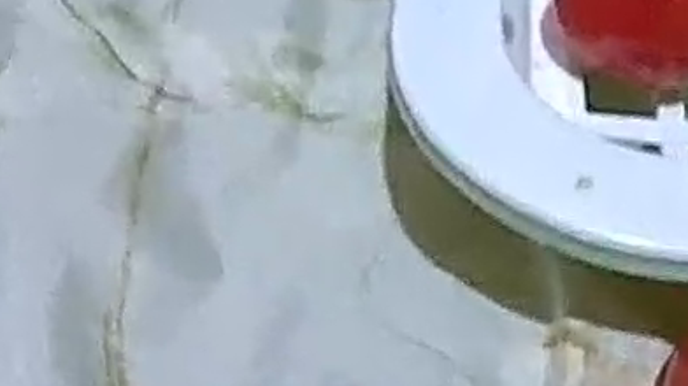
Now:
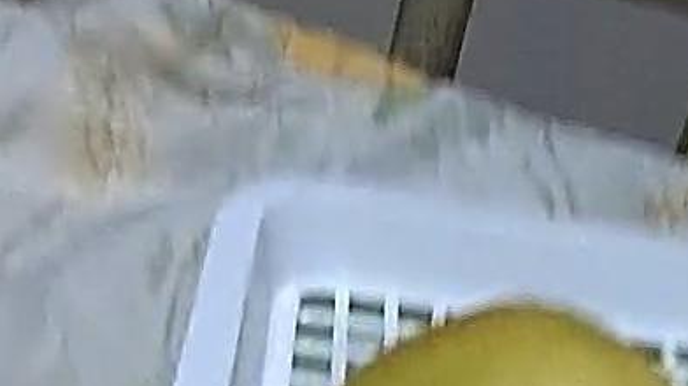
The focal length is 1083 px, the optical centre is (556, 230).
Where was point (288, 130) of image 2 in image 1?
out of view
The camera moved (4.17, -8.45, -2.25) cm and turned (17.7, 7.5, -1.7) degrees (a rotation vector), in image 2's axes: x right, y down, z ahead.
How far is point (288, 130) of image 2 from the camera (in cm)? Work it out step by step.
Match in image 1: out of view, so can't triangulate
Depth by eye ≈ 38.4 cm
